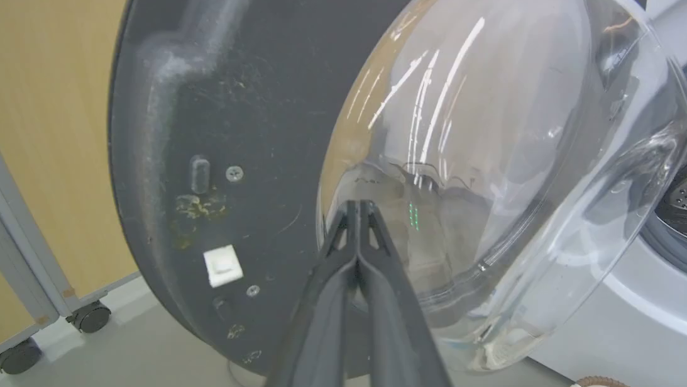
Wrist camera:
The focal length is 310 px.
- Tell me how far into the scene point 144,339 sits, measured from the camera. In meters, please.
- 0.690 meters
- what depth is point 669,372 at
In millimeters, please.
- 414 millimeters
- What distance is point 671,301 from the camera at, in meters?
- 0.393 meters
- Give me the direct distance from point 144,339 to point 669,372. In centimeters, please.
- 98.3 centimeters
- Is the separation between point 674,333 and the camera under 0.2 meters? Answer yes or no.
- No
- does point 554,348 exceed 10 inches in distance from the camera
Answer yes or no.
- Yes
